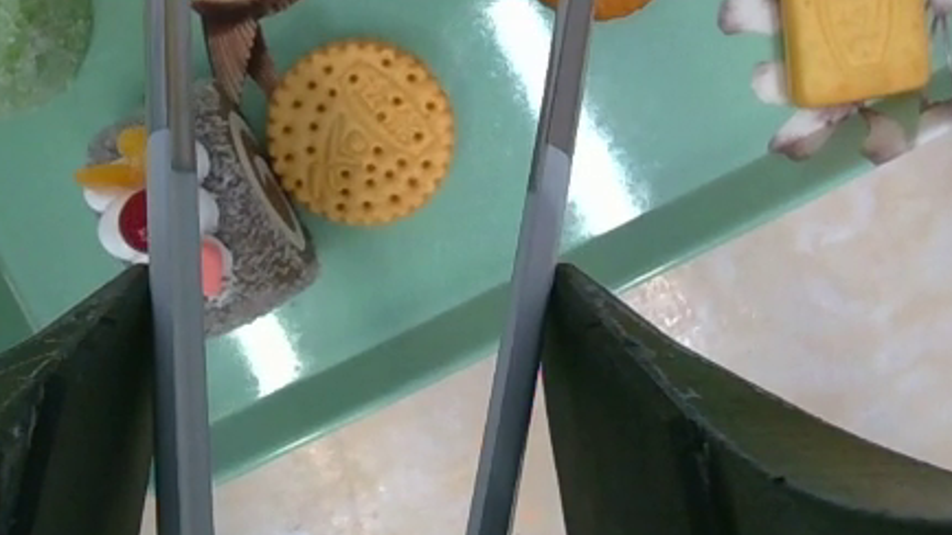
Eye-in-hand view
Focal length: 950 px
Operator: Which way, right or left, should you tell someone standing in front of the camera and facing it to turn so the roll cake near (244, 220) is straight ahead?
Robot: Right.
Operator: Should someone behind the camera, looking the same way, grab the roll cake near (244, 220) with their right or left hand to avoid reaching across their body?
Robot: Left.
